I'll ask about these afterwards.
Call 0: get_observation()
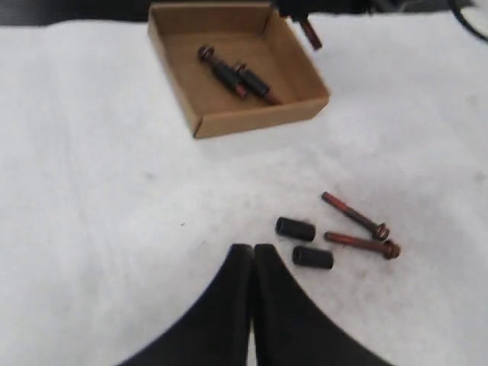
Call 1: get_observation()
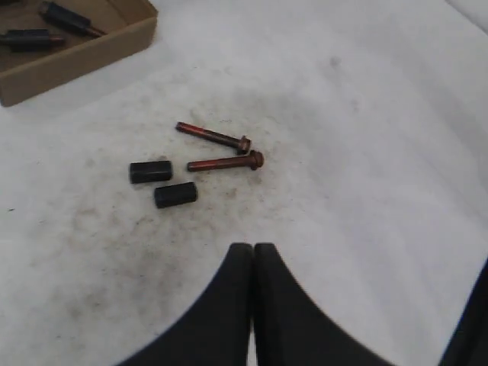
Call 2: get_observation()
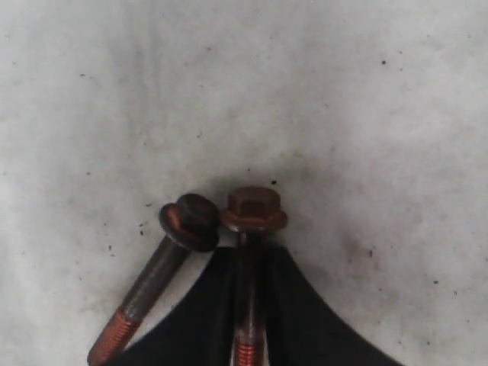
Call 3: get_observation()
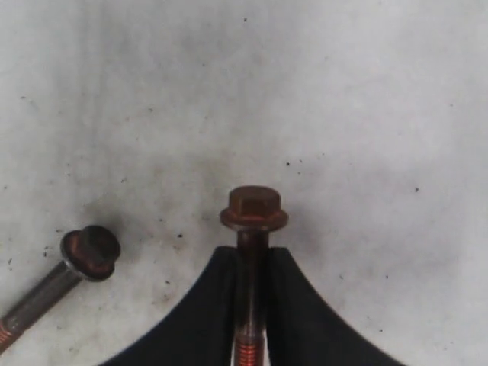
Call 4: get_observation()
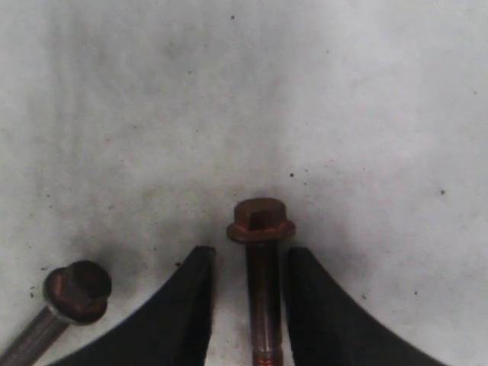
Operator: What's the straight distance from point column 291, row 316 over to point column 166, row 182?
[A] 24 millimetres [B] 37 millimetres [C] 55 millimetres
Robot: C
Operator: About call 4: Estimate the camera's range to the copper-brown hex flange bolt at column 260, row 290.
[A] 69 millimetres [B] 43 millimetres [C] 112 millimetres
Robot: C
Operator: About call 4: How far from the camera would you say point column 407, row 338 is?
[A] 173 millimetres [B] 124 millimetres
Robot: B
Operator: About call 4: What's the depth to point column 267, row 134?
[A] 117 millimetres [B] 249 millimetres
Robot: A
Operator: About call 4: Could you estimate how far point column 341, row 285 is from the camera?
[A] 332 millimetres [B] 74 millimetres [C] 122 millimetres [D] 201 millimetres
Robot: C
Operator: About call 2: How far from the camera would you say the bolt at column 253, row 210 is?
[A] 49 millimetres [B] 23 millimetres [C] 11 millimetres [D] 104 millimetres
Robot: D
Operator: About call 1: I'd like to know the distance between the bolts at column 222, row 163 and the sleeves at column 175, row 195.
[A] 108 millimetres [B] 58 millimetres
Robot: B
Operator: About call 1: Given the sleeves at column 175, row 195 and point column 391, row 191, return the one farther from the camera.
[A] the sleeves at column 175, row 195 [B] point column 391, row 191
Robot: B
